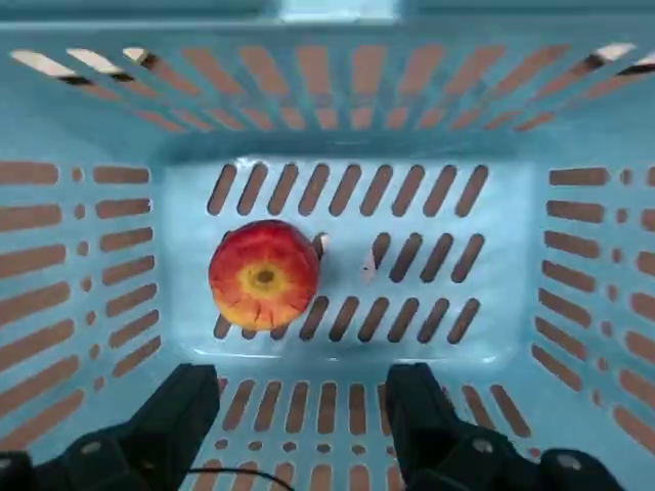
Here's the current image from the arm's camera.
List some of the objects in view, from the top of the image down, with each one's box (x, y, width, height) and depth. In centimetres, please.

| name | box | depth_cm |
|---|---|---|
| blue plastic basket | [0, 0, 655, 491] | 27.1 |
| red apple | [209, 220, 110, 110] | 22.9 |

